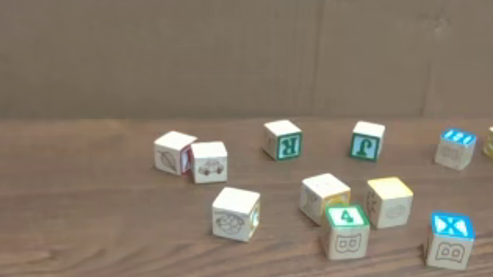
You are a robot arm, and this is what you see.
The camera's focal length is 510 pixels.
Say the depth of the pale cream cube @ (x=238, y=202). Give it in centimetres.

Around 39.9 cm

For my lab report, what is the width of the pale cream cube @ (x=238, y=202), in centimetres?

Around 3.5 cm

